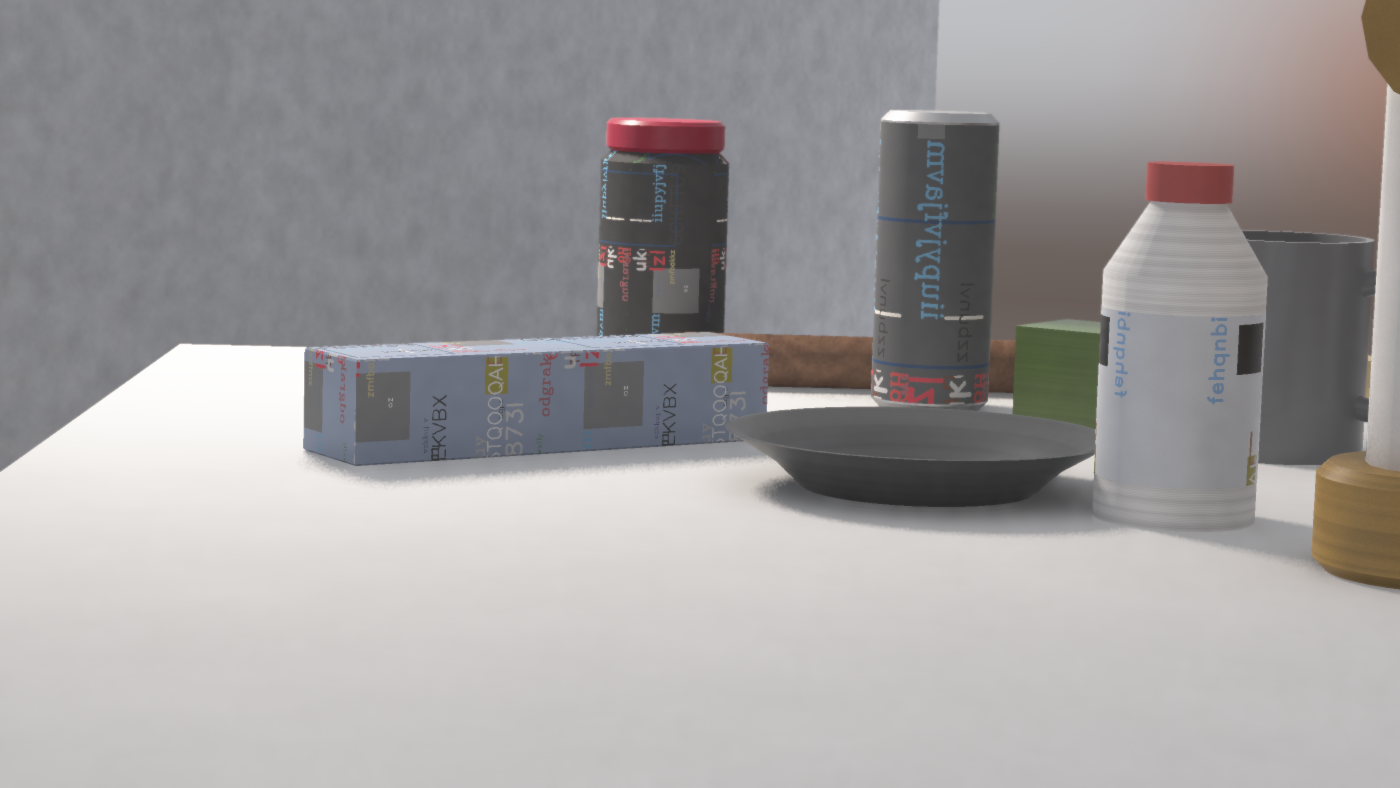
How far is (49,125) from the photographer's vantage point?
434.5 cm

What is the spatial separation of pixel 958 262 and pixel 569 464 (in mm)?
251

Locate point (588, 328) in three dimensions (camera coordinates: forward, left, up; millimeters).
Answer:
(5523, 217, 127)

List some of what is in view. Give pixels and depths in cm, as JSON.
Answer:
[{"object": "can", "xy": [934, 259], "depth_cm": 125.8}, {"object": "plate", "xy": [917, 442], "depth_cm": 110.6}]

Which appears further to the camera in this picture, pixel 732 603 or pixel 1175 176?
pixel 1175 176

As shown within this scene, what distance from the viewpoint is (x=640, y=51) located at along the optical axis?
557.7cm

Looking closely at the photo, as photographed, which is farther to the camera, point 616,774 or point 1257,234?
point 1257,234

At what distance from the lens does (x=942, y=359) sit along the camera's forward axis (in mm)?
1263

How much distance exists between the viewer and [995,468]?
39.12 inches

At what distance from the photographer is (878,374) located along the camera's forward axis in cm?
127.9

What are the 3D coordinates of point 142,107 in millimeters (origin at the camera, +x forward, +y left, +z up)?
(4500, 883, 454)

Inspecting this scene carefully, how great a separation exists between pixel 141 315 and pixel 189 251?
144 millimetres

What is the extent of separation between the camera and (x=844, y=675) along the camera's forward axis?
740 millimetres

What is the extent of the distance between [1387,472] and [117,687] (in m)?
0.41

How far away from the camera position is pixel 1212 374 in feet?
3.19

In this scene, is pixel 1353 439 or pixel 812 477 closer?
pixel 812 477

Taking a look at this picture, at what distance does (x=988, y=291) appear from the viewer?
1.27 m

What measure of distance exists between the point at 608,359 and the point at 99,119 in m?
3.45
